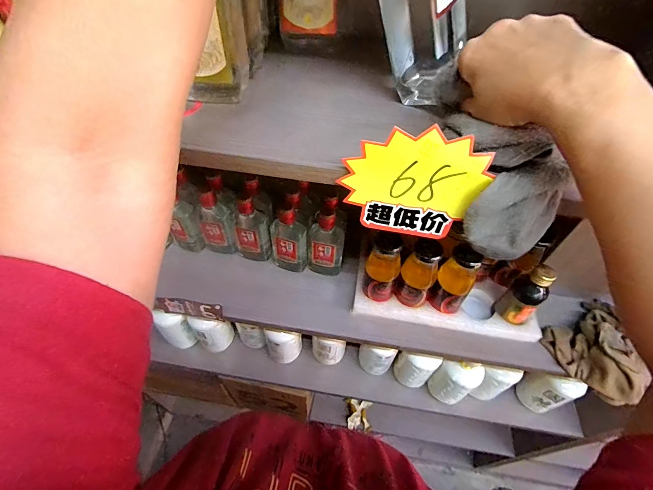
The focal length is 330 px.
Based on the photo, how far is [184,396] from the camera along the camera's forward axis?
2.796 feet

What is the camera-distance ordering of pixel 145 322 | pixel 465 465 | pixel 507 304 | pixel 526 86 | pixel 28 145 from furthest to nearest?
pixel 465 465 > pixel 507 304 > pixel 526 86 > pixel 145 322 > pixel 28 145

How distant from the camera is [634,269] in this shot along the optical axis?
0.644ft

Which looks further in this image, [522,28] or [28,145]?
[522,28]

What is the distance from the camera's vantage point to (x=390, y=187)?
277 mm

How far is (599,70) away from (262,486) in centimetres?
35.1

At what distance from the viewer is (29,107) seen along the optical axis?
13.2 centimetres

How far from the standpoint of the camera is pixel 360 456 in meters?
0.33

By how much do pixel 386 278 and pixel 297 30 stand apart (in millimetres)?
349

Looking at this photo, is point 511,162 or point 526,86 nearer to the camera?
point 526,86

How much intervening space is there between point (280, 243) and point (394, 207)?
0.926ft

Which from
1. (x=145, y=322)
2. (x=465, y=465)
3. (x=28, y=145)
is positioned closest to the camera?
(x=28, y=145)

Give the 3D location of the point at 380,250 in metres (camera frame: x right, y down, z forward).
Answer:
(0.077, 0.008, 0.464)

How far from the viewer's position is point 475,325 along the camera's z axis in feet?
1.69

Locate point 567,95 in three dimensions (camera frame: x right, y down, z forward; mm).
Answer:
(146, -90, 200)

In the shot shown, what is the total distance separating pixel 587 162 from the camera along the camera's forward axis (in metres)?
0.20

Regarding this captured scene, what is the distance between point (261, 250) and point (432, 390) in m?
0.51

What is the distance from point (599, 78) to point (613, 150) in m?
0.04

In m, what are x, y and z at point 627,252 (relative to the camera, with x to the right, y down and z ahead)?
(0.180, 0.004, 0.198)

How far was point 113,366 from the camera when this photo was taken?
0.527 feet

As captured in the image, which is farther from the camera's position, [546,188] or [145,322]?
[546,188]

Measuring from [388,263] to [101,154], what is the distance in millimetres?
418

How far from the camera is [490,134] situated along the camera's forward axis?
0.858ft
